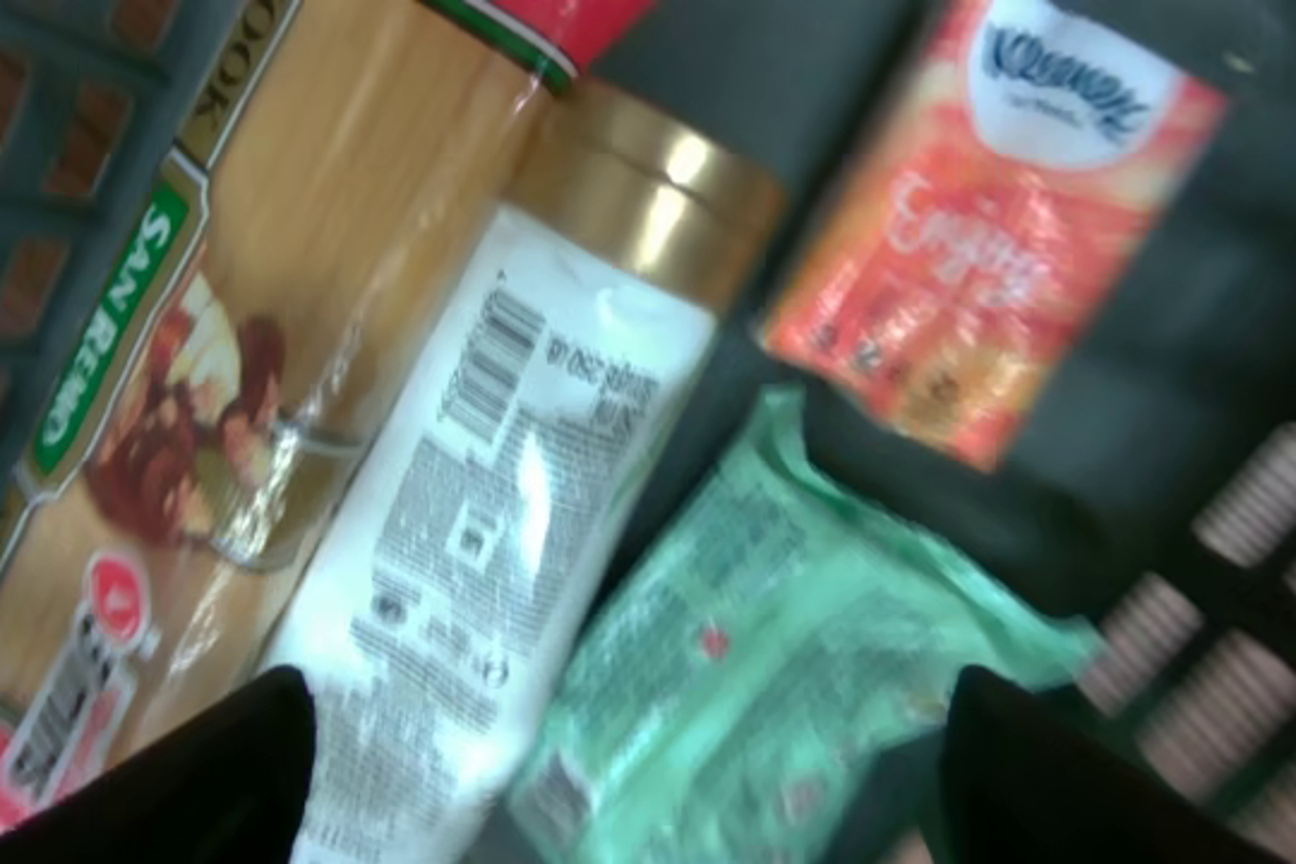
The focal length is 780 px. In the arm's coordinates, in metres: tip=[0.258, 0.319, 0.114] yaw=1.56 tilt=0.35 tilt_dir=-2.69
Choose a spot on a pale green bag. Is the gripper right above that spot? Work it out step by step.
Pale green bag: at (795, 625)
Going straight down, the gripper lands at: (663, 548)
Gap right in the image: about 0.027 m
Gap up in the image: about -0.014 m
Image right, in the arm's axes = (cos(yaw), sin(yaw)) = (cos(1.56), sin(1.56)) = (0.011, 1.000)
Image up, in the arm's axes = (-sin(yaw), cos(yaw)) = (-1.000, 0.011)
Move = gap right * image right + gap up * image up = 0.027 * (0.011, 1.000) + (-0.014) * (-1.000, 0.011) = (0.014, 0.027) m
Target = tip + move = (0.258, 0.319) + (0.014, 0.027) = (0.272, 0.346) m
Length of the move = sqrt(0.014^2 + 0.027^2) = 0.030 m
Lined up (within 0.02 m)? 0.030 >= 0.02, so no
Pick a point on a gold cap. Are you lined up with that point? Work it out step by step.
Gold cap: at (668, 205)
Going straight down, the gripper lands at: (663, 548)
Gap right in the image: about 0.002 m
Gap up in the image: about 0.065 m
Image right, in the arm's axes = (cos(yaw), sin(yaw)) = (cos(1.56), sin(1.56)) = (0.011, 1.000)
Image up, in the arm's axes = (-sin(yaw), cos(yaw)) = (-1.000, 0.011)
Move = gap right * image right + gap up * image up = 0.002 * (0.011, 1.000) + 0.065 * (-1.000, 0.011) = (-0.065, 0.003) m
Target = tip + move = (0.258, 0.319) + (-0.065, 0.003) = (0.193, 0.322) m
Length of the move = sqrt((-0.065)^2 + 0.003^2) = 0.065 m
Lined up (within 0.02 m)? 0.065 >= 0.02, so no
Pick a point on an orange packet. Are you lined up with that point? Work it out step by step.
Orange packet: at (1052, 128)
Going straight down, the gripper lands at: (663, 548)
Gap right in the image: about 0.066 m
Gap up in the image: about 0.080 m
Image right, in the arm's axes = (cos(yaw), sin(yaw)) = (cos(1.56), sin(1.56)) = (0.011, 1.000)
Image up, in the arm's axes = (-sin(yaw), cos(yaw)) = (-1.000, 0.011)
Move = gap right * image right + gap up * image up = 0.066 * (0.011, 1.000) + 0.080 * (-1.000, 0.011) = (-0.079, 0.067) m
Target = tip + move = (0.258, 0.319) + (-0.079, 0.067) = (0.179, 0.386) m
Length of the move = sqrt((-0.079)^2 + 0.067^2) = 0.104 m
Lined up (within 0.02 m)? 0.104 >= 0.02, so no
